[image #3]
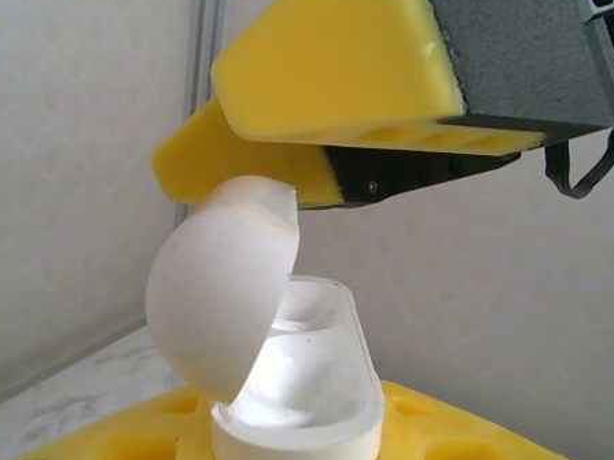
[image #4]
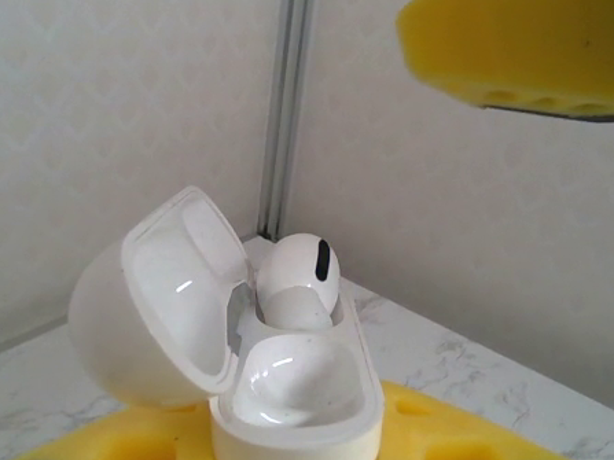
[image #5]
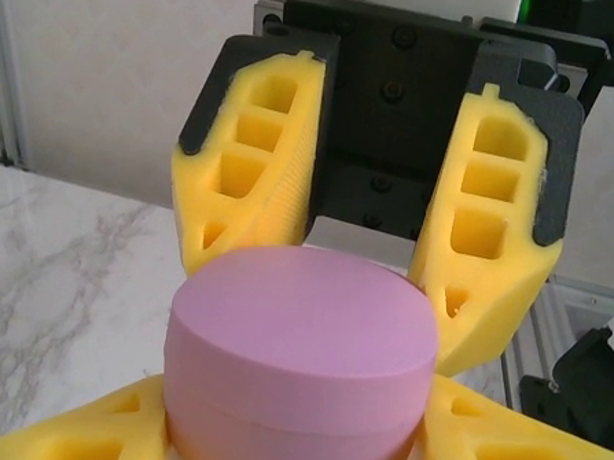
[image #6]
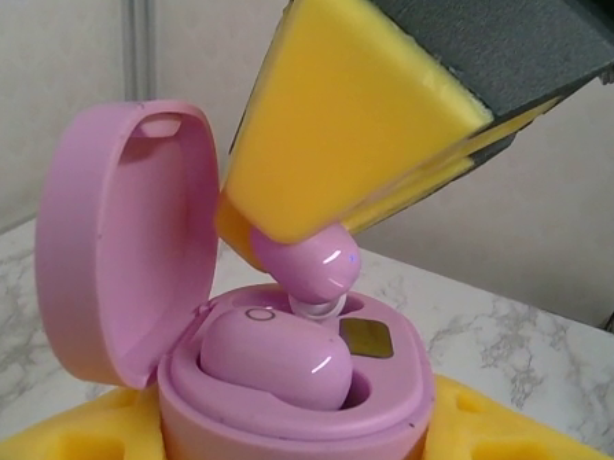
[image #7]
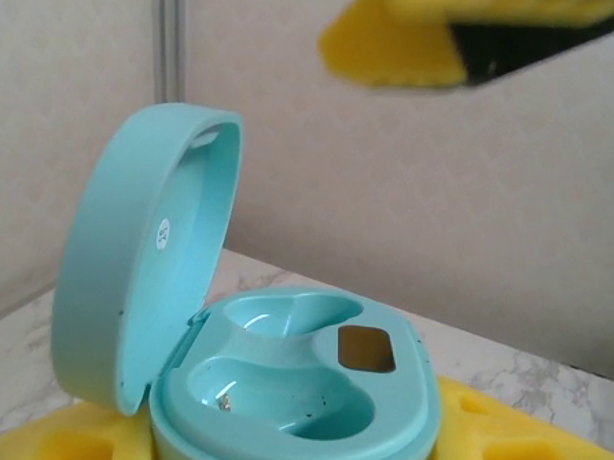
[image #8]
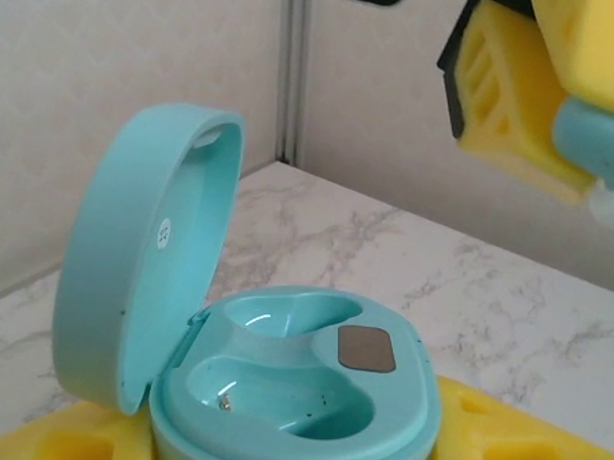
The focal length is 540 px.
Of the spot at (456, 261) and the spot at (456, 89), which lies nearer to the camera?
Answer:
spot at (456, 89)
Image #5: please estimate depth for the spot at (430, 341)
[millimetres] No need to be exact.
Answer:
75
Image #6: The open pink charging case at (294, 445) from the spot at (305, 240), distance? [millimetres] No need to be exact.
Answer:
38
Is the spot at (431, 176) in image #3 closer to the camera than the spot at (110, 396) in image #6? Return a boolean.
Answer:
false
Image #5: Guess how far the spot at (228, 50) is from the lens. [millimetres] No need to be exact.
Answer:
129
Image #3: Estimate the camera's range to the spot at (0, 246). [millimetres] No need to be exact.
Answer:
570
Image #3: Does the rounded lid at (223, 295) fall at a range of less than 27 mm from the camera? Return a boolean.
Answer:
false
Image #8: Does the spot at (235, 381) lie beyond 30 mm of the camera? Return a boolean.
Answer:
true
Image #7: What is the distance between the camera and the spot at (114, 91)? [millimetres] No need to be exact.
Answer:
733
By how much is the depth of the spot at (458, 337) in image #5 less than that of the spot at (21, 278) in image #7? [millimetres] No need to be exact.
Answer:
579
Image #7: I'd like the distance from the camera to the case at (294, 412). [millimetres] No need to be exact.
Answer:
72
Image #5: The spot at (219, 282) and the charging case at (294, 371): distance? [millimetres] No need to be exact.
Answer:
25
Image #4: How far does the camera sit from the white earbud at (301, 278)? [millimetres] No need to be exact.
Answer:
90
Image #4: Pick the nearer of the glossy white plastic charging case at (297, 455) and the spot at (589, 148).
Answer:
glossy white plastic charging case at (297, 455)
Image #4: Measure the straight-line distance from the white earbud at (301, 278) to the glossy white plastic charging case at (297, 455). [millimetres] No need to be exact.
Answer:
37
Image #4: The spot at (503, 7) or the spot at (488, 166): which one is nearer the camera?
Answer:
spot at (503, 7)
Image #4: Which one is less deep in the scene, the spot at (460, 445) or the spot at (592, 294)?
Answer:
spot at (460, 445)
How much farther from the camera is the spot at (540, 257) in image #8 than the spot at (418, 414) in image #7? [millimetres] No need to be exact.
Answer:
707
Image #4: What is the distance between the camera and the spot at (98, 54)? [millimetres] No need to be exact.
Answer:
554
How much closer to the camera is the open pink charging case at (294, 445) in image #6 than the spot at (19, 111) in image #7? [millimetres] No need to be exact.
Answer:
544
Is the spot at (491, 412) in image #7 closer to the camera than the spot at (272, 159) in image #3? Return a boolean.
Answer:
true
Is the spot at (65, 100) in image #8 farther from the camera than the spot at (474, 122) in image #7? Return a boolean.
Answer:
false
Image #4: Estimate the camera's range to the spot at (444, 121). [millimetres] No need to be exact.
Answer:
713
